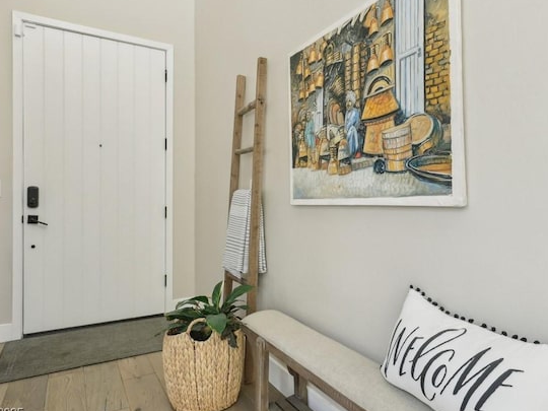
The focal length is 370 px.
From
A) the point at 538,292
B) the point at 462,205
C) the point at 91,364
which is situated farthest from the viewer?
the point at 91,364

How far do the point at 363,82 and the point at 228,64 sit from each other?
1504 mm

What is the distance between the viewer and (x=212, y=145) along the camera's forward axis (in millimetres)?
2941

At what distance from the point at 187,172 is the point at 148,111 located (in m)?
0.59

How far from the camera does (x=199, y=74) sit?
127 inches

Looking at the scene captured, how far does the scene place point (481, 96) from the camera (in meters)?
1.01

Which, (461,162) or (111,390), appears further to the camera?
(111,390)

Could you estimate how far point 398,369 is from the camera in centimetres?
102

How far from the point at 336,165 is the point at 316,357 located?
29.8 inches

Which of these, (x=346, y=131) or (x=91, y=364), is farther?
(x=91, y=364)

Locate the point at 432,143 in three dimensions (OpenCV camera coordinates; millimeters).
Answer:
(491, -191, 1121)

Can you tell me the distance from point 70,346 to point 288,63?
231 centimetres

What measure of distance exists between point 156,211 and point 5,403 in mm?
1652

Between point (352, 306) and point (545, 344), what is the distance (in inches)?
29.3

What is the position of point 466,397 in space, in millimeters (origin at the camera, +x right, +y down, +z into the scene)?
(430, 428, 803)

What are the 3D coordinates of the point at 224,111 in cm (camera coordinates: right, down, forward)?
(-35, -69, 271)

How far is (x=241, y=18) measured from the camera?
2.43m

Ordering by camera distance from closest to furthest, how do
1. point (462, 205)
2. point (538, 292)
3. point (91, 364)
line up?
point (538, 292)
point (462, 205)
point (91, 364)

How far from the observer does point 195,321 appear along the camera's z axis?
1.73 metres

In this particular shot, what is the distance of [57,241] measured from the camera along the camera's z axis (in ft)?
9.41

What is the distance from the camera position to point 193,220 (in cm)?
333

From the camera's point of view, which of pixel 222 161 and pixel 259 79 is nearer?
pixel 259 79

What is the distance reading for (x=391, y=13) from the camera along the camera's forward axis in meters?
1.27
